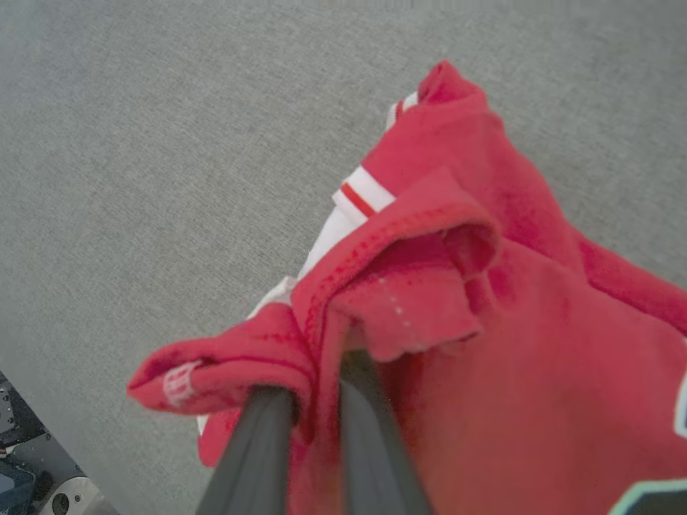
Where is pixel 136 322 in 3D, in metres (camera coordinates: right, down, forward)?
(-0.106, 0.034, 0.170)

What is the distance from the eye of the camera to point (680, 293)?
13.2cm

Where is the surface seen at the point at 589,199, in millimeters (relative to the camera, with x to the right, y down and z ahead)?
(99, -23, 150)

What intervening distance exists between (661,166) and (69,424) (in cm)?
31.3

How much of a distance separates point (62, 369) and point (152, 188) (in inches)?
4.58

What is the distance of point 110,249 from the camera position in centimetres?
17.5

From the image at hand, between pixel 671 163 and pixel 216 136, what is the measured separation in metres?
0.201

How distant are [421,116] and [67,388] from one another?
226 mm

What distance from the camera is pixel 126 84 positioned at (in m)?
0.185

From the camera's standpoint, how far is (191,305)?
0.165 metres

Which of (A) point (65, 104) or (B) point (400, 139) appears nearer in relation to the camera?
(B) point (400, 139)

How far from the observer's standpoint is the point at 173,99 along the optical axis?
0.588 ft

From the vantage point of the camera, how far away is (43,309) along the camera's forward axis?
185 millimetres

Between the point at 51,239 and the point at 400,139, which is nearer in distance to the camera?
the point at 400,139

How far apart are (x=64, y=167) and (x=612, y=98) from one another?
28.0 centimetres

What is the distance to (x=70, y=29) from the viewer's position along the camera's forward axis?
19.9cm

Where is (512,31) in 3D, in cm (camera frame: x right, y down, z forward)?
(7.8, -10.6, 16.7)

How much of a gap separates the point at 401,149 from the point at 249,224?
8.0 centimetres

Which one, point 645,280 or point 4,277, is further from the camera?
point 4,277

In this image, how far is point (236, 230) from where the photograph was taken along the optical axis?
164mm

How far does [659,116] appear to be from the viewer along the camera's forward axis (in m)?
0.154
